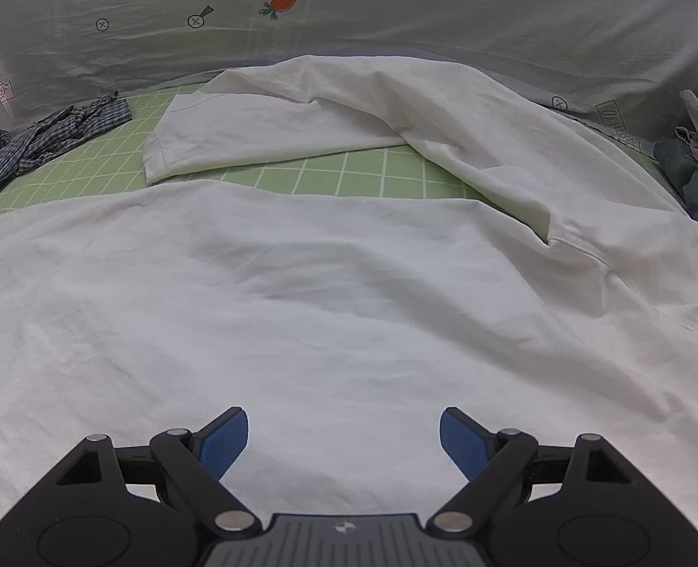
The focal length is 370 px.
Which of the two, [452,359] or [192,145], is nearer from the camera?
[452,359]

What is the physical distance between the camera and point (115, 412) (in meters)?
0.178

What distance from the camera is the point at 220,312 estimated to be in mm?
222

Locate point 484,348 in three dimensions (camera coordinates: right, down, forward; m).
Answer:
(0.081, 0.037, 0.208)

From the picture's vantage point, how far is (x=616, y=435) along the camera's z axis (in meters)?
0.169

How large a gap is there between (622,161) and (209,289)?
442 millimetres

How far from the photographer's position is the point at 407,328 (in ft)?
0.708

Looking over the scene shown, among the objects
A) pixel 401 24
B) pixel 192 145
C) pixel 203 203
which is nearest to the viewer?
pixel 203 203

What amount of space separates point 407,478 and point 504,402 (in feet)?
0.229

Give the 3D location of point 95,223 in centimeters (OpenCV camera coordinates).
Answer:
(-23.6, -6.4, 28.6)

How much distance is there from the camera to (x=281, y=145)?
1.145 ft

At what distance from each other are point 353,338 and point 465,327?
0.226 ft

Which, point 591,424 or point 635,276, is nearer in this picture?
point 591,424

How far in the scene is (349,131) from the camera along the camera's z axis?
374mm

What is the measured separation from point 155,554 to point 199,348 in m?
0.174

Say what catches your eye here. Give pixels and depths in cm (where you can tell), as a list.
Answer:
- carrot-print sheet (345, 21): 46.2 cm
- long sleeve (265, 129): 35.9 cm
- green grid mat (359, 177): 33.4 cm
- crumpled plaid garment (32, 139)
- white shirt (325, 283): 23.3 cm

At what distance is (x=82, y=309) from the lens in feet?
0.730

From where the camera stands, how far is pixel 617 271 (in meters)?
0.238
